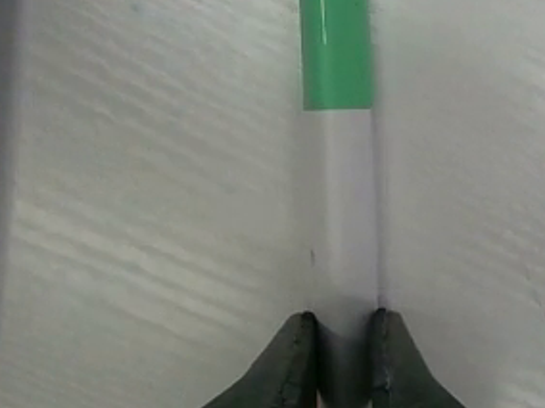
Tell me the distance between the camera and the light green cap located at column 332, row 18. Give it in m.
Roughly 0.137 meters.
Range to pixel column 519, row 142? Give it in m.
Roughly 0.141 meters.
how far away is pixel column 530, row 257 from the camera in this shot
Give it in m.
Roughly 0.144 meters.
If I'm looking through this camera, how far away is pixel column 524, row 10? Give it in m.
Roughly 0.137 meters.
How far from the camera would you say pixel column 503, row 75 is? Give it in m.
Roughly 0.139 meters.
